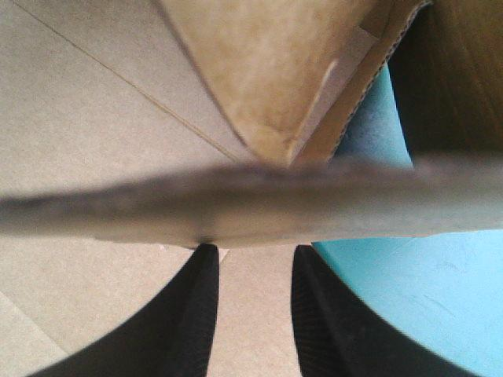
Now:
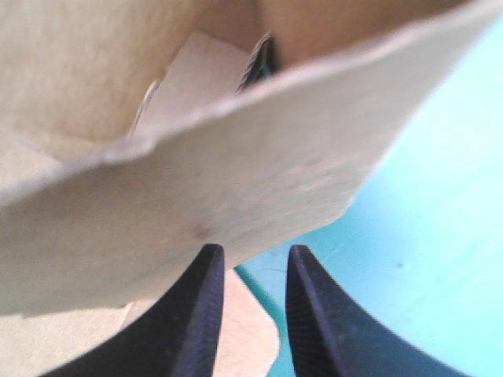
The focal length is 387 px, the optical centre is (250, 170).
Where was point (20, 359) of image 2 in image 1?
[87, 310]
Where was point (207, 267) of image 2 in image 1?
on the gripper
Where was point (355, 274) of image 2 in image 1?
[474, 248]
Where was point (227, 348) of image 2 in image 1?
hidden
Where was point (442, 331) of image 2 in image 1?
out of view
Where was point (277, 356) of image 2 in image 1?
hidden
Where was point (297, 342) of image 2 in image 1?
on the gripper
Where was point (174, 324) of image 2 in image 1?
on the gripper
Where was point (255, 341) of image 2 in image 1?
hidden
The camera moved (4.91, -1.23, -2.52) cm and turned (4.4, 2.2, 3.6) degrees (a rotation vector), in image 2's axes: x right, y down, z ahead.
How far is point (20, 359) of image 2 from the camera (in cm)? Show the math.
Match in image 1: (87, 310)
Lens distortion: small
With the camera's turn undone = (87, 310) rotated by (-4.4, -2.2, -3.6) degrees = (74, 358)
Parallax in x = 74 - 20 = 54 px
Pixels from centre = 74 - 250 = -176 px
Depth = (focal length * move right - pixels from centre * move ahead) / parallax = (387 * 4.91 - (-176) * (-2.52)) / 54 = (1900.17 - 443.52) / 54 = 1456.65 / 54 = 27.0 cm
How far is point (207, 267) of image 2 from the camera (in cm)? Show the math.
Match in image 1: it moves with the camera, so can't triangulate
Estimated depth: about 10.0 cm
